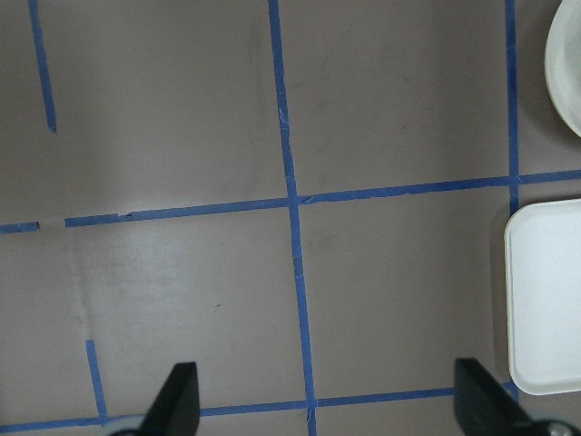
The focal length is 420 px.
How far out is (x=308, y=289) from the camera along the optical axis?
46.9 centimetres

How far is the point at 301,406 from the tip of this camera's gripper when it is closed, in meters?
0.369

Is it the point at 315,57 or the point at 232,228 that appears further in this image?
the point at 232,228

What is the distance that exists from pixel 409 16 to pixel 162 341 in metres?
0.435

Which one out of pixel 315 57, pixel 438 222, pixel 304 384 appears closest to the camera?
pixel 315 57

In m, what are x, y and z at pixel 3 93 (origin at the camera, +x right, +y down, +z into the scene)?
(-0.300, -0.132, 0.436)

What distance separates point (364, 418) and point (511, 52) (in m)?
0.432

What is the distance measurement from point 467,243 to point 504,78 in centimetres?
17.5

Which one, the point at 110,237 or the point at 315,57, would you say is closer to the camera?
the point at 315,57

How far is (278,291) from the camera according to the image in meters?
0.469

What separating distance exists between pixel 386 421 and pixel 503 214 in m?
0.272

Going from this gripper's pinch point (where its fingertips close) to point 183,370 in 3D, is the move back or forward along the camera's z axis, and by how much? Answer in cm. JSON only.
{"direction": "back", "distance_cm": 1.9}

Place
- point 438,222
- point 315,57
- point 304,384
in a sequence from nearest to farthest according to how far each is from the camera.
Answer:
1. point 315,57
2. point 438,222
3. point 304,384

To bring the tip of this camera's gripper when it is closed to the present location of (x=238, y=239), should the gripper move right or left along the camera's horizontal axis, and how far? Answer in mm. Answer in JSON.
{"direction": "left", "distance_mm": 70}

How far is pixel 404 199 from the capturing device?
0.452m

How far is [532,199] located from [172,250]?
393 millimetres

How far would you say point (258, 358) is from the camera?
482 millimetres

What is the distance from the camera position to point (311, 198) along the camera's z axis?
1.483 feet

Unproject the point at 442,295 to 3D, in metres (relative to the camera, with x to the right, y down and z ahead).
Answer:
(0.168, 0.085, 0.469)

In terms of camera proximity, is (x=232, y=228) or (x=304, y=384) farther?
(x=304, y=384)

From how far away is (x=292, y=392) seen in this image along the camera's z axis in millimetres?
489

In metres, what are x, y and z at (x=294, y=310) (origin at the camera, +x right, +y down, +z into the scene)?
(0.003, 0.102, 0.473)

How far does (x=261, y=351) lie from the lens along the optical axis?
0.481 metres

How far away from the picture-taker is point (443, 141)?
44.1 centimetres

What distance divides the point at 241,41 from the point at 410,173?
0.221 meters

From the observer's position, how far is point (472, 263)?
0.463m

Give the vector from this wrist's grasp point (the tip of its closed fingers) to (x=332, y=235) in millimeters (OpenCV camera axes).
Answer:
(32, -40, 298)
